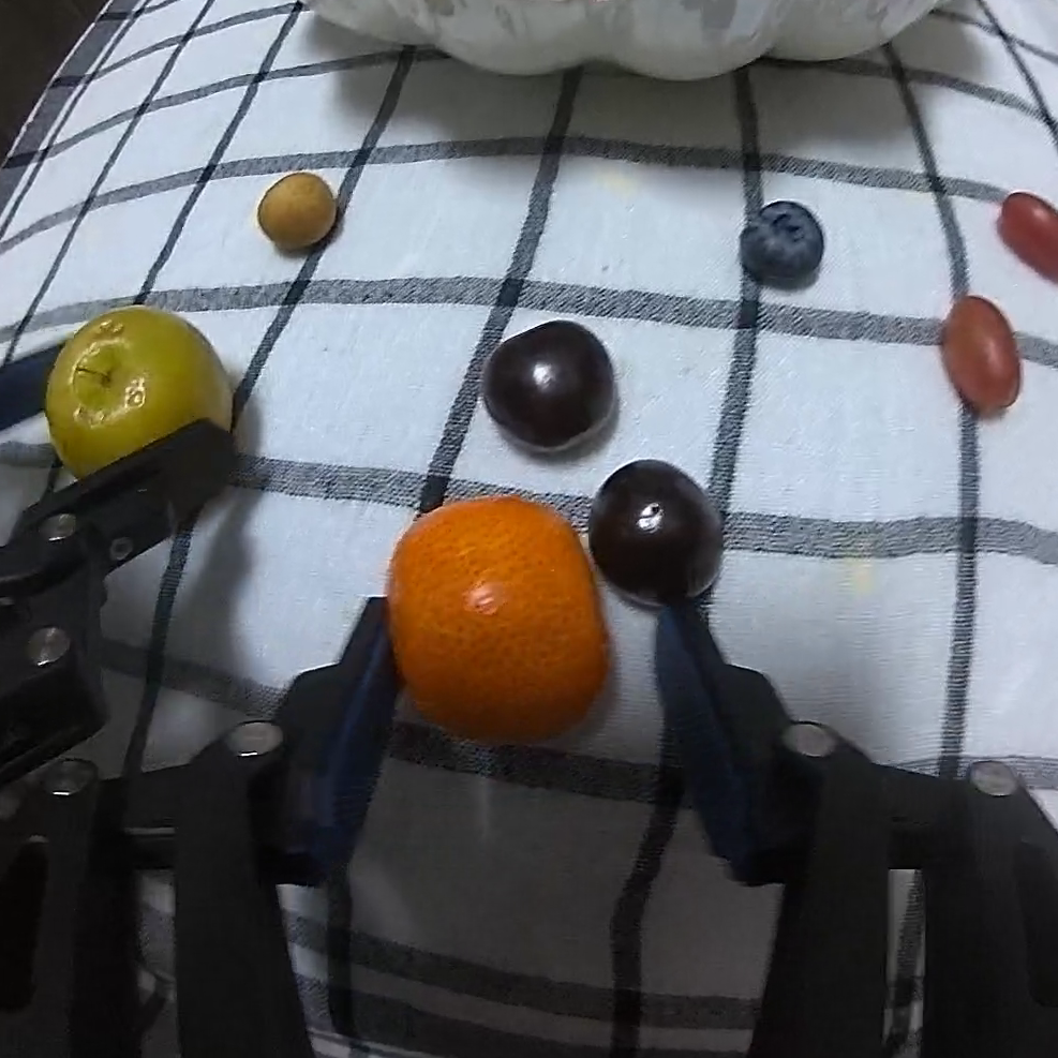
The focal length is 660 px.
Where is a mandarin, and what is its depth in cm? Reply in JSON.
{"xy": [498, 637], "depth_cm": 9.7}
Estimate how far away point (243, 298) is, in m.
0.178
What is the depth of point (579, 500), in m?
0.143
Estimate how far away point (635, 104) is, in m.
0.187
